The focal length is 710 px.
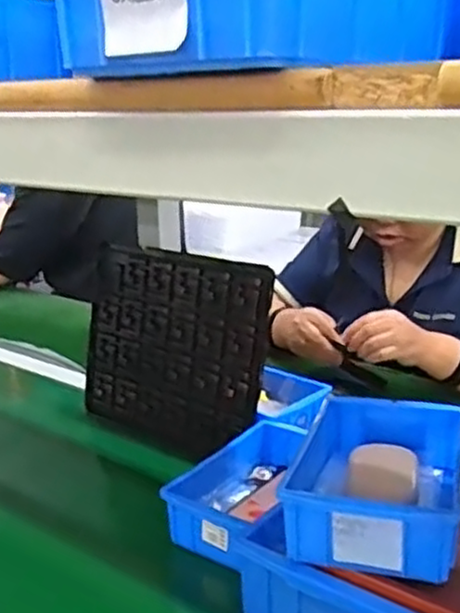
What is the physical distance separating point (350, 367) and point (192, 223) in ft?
3.208

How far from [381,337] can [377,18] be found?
657 millimetres

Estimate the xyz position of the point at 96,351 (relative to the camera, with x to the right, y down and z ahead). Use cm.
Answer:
(-18.9, 6.4, 100.6)

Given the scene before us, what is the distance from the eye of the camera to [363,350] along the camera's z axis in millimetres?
979

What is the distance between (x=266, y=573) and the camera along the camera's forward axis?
22.50 inches

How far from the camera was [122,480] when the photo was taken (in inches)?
42.43

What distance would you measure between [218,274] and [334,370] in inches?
13.39

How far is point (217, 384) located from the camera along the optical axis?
87.4cm

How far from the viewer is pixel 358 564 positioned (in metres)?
0.522

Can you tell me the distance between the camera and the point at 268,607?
577 mm

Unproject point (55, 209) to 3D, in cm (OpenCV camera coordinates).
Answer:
(-40.1, -22.1, 165.3)

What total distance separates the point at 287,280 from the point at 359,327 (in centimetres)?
35.3

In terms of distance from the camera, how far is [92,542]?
106.5 cm

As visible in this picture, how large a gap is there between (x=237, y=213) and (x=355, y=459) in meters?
1.533

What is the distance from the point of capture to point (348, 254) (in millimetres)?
1232

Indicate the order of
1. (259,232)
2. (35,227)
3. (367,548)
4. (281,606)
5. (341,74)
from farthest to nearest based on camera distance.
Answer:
(259,232)
(35,227)
(281,606)
(367,548)
(341,74)

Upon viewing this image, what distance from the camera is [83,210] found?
65.51 inches

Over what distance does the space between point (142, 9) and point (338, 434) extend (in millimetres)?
463

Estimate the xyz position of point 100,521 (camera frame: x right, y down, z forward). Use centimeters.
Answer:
(-19.9, 33.1, 106.9)

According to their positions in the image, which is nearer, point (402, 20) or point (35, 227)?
point (402, 20)

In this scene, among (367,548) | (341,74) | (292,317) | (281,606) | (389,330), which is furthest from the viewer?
(292,317)

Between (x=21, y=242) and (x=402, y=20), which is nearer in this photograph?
(x=402, y=20)

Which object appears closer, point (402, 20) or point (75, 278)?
point (402, 20)
